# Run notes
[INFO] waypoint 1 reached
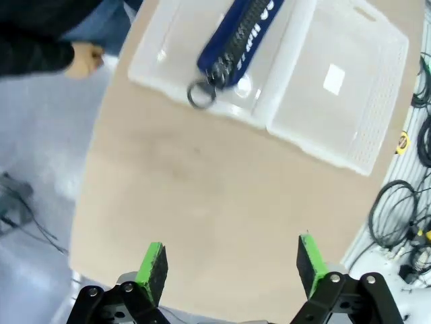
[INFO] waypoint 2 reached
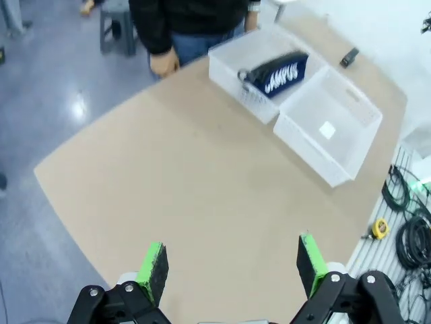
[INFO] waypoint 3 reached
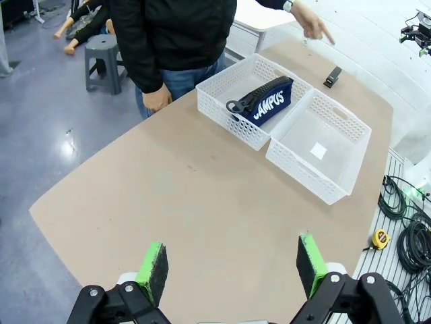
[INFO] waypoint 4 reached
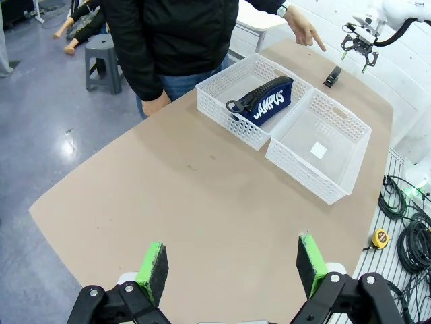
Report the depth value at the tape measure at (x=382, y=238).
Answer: From where the picture was taken, the tape measure at (x=382, y=238) is about 0.603 meters away.
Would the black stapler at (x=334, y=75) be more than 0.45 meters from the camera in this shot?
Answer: Yes.
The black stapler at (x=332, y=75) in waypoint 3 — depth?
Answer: In camera coordinates, the black stapler at (x=332, y=75) in waypoint 3 has a depth of 0.792 meters.
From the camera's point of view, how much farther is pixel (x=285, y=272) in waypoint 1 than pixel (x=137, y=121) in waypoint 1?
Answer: The camera's distance to pixel (x=285, y=272) in waypoint 1 is greater than its distance to pixel (x=137, y=121) in waypoint 1 by 0.088 meters.
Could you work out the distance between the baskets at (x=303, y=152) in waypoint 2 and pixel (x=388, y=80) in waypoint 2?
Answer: As the crow flies, the baskets at (x=303, y=152) in waypoint 2 to pixel (x=388, y=80) in waypoint 2 is 0.698 meters.
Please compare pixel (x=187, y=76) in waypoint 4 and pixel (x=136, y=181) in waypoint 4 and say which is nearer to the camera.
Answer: Between pixel (x=187, y=76) in waypoint 4 and pixel (x=136, y=181) in waypoint 4, the one that comes first in depth is pixel (x=136, y=181) in waypoint 4.
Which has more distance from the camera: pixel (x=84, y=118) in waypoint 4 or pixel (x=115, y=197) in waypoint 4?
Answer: Between pixel (x=115, y=197) in waypoint 4 and pixel (x=84, y=118) in waypoint 4, the object deeper in the scene is pixel (x=84, y=118) in waypoint 4.
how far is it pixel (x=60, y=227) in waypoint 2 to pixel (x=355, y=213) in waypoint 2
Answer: The segment joining pixel (x=60, y=227) in waypoint 2 and pixel (x=355, y=213) in waypoint 2 has a length of 1.383 meters.
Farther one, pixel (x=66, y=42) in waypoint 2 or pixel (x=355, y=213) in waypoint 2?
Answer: From the camera's viewpoint, the farther of pixel (x=66, y=42) in waypoint 2 and pixel (x=355, y=213) in waypoint 2 is pixel (x=66, y=42) in waypoint 2.
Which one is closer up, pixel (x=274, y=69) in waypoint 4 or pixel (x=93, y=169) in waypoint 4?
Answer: Comparing pixel (x=274, y=69) in waypoint 4 with pixel (x=93, y=169) in waypoint 4, the nearer to the camera is pixel (x=93, y=169) in waypoint 4.
